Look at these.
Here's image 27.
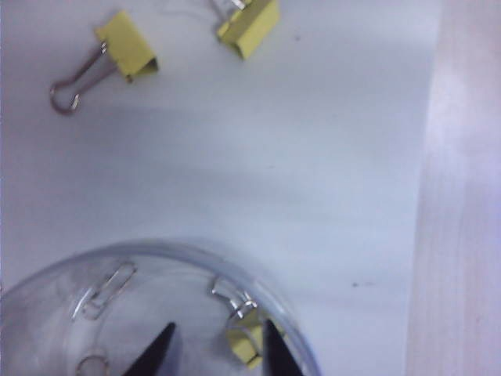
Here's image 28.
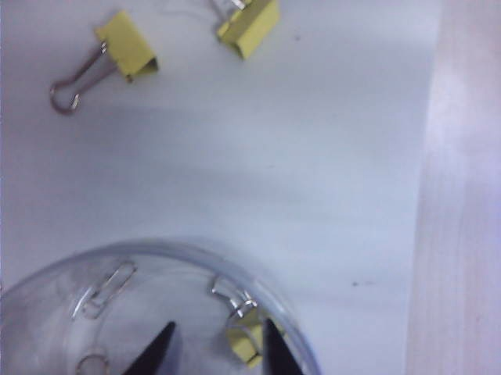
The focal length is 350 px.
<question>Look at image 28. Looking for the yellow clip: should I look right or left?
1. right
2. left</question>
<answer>2</answer>
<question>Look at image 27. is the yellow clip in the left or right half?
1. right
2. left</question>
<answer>2</answer>
